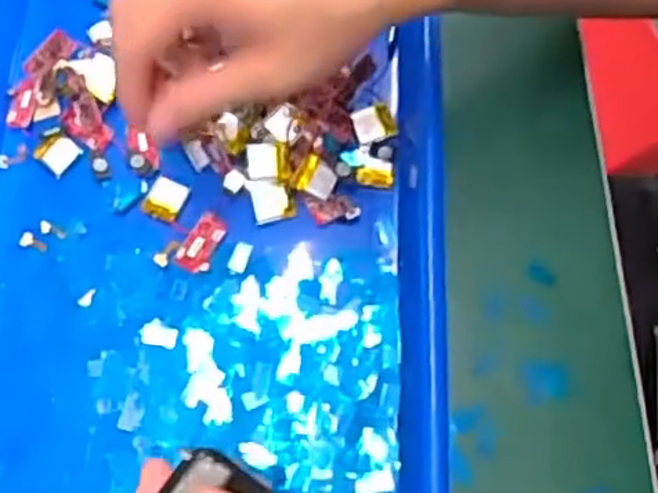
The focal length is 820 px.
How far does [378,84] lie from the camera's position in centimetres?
44.0

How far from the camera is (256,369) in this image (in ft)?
1.282

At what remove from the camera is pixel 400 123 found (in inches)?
16.81

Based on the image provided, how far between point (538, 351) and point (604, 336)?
33 millimetres

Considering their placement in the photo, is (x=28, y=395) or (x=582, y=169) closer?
(x=28, y=395)

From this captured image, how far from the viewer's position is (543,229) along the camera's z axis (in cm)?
42.0

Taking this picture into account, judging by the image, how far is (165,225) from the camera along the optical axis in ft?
1.361

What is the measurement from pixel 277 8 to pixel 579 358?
218 mm

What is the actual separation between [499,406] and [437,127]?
0.144 metres

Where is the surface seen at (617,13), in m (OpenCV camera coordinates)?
(0.140, -0.113, 0.400)

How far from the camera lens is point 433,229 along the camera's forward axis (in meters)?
0.419

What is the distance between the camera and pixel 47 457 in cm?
38.1

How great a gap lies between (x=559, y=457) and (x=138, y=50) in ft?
0.851

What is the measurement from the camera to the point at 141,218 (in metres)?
0.419

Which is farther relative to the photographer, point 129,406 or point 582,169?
point 582,169

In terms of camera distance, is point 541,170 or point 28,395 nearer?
point 28,395

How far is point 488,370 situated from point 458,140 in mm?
122

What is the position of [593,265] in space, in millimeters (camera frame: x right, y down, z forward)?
(131, 9, 411)

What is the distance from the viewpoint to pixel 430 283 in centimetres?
40.9

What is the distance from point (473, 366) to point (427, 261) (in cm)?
5.6

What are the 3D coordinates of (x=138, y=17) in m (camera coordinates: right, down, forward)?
(-0.075, -0.090, 0.318)
